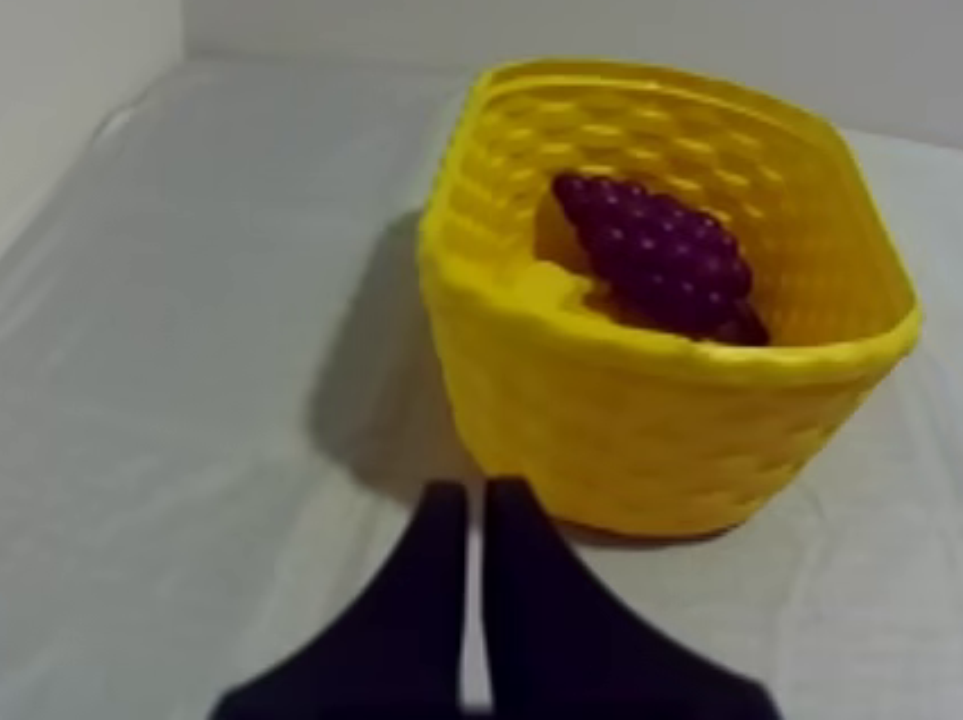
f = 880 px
The yellow basket measures 17 centimeters across.
